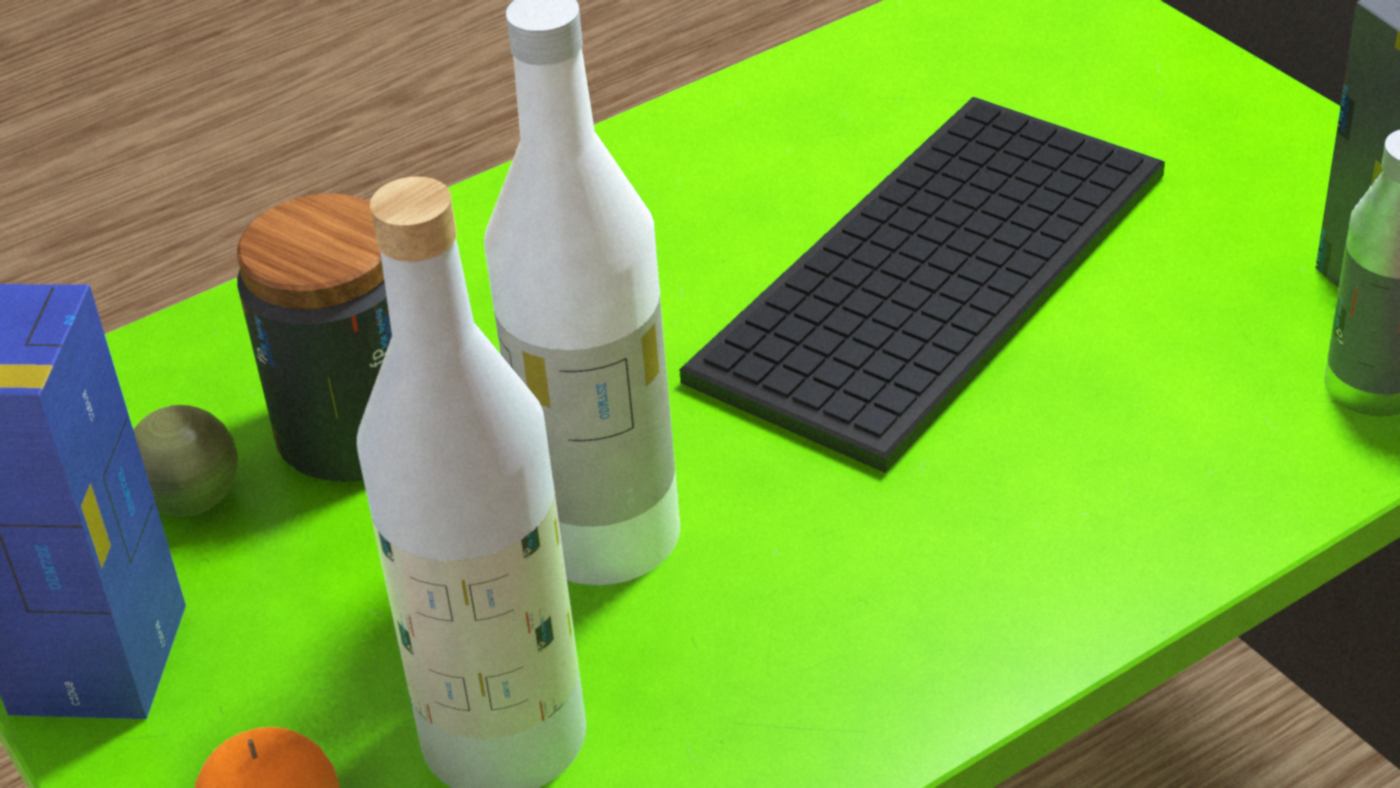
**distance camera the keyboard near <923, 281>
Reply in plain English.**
The z-distance from the camera to the keyboard near <923, 281> is 1235 mm.

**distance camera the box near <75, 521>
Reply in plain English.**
The z-distance from the camera to the box near <75, 521> is 966 mm.

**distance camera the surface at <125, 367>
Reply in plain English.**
The z-distance from the camera to the surface at <125, 367> is 1246 mm.

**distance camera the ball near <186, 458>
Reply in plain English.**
The z-distance from the camera to the ball near <186, 458> is 1116 mm.

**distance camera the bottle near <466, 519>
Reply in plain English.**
The z-distance from the camera to the bottle near <466, 519> is 892 mm.

